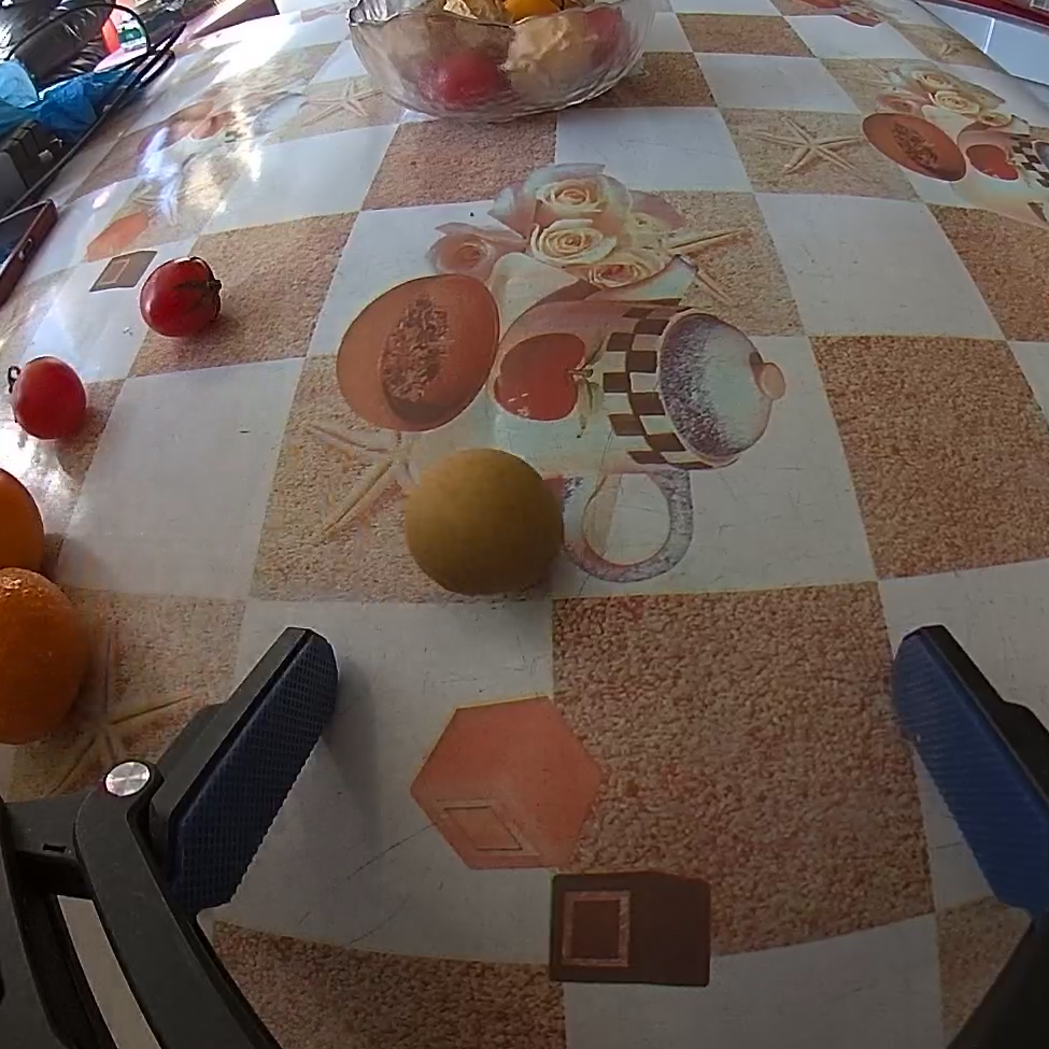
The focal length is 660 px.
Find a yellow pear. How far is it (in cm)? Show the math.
Pixel: (484, 524)
Edges: (403, 521), (563, 521)
Size in pixels = 563 - 403 = 160 px
Physical size ≈ 2.7 cm
Depth = focal length · physical size / size in pixels = 660 · 2.7 / 160 = 11.1 cm
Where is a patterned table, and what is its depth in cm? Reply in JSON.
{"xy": [897, 413], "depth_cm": 14.4}
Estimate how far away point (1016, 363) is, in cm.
15.4
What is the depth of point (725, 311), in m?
0.16
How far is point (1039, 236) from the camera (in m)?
0.18
